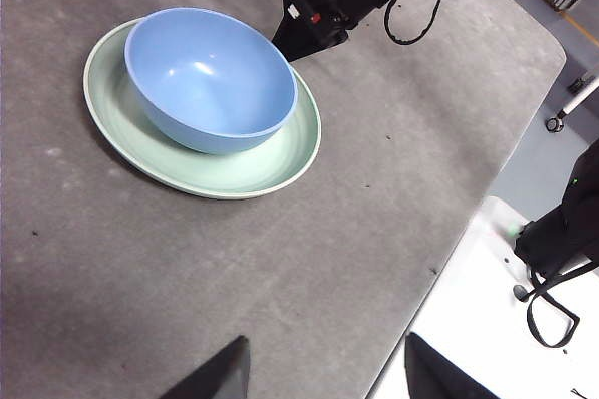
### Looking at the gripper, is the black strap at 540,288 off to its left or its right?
Right, I think.

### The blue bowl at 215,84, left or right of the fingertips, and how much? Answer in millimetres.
I'd say 106 millimetres left.

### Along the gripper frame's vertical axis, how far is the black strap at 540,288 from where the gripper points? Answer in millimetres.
The gripper should go 140 millimetres down.

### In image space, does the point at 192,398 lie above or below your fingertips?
The point at 192,398 appears below the fingertips in the shot.

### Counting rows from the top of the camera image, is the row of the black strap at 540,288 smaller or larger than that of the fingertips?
The row number is smaller for the black strap at 540,288.

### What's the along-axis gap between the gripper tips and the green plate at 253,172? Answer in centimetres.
29.2 centimetres more.

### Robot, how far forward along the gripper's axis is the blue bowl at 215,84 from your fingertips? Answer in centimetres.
33.9 centimetres in the pointing direction.

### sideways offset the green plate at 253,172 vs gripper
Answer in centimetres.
My estimate is 6.8 centimetres left.

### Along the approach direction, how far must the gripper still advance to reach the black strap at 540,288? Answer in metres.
That'd be 0.315 metres.

